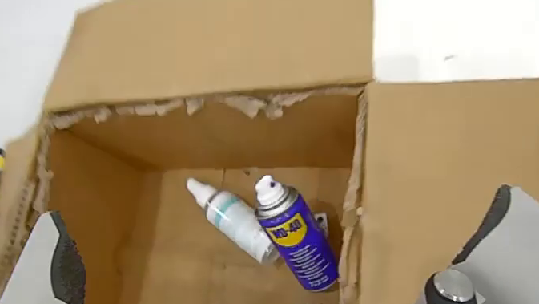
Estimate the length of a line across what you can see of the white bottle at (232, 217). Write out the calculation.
Actual size ≈ 4.0 cm
Edges: (221, 232), (246, 202)
Size in pixels = √((246 - 221)² + (232 - 202)²) = 39 px
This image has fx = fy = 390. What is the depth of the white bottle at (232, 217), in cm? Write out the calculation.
Distance = focal length × actual size / size in pixels = 390 × 4.0 / 39 = 40.0 cm
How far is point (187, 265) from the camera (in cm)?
43.7
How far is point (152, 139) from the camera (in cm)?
38.3
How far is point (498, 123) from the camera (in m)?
0.234
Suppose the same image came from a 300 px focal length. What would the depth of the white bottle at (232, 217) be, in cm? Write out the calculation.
Distance = focal length × actual size / size in pixels = 300 × 4.0 / 39 = 30.8 cm
